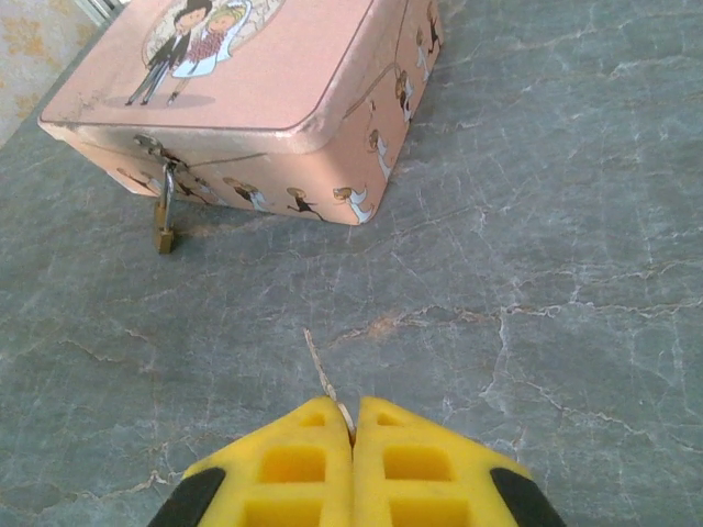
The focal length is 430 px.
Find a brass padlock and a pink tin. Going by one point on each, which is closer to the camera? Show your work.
Brass padlock: at (162, 209), depth: about 29.5 cm
Pink tin: at (281, 101), depth: about 21.0 cm
Comparison: 21.0 < 29.5
Answer: pink tin
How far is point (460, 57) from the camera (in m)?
0.305
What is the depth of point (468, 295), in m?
0.221
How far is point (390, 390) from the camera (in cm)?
21.3
